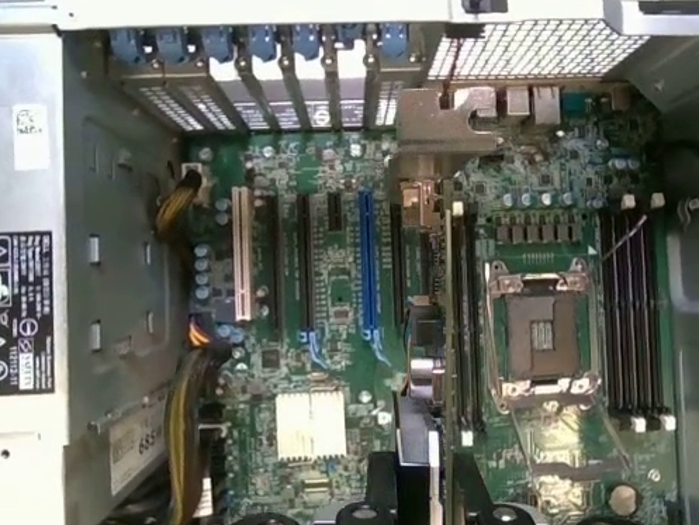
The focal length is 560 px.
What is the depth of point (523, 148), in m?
0.378
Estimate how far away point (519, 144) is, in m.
0.380
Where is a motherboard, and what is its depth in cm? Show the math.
Position in the image: (495, 292)
Edge pixels: (190, 332), (667, 310)
Apparent span = sqrt((667 - 190)**2 + (332 - 310)**2) = 478 px
True span ~ 31.6 cm
Distance from the camera = focal length * true span / apparent span = 560 * 31.6 / 478 = 37.0 cm
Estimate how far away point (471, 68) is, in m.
0.322
